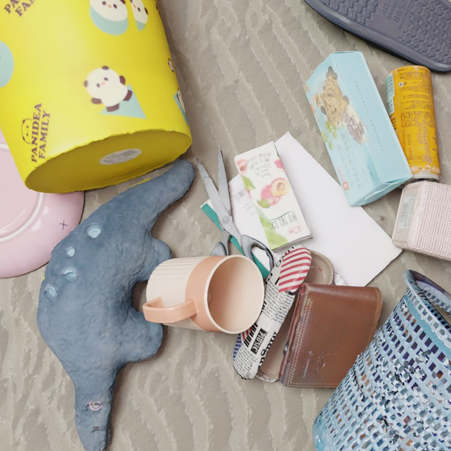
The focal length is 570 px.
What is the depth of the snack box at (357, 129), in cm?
69.7
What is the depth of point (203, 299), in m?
0.578
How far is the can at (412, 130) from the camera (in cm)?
71.7
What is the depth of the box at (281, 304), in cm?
64.5
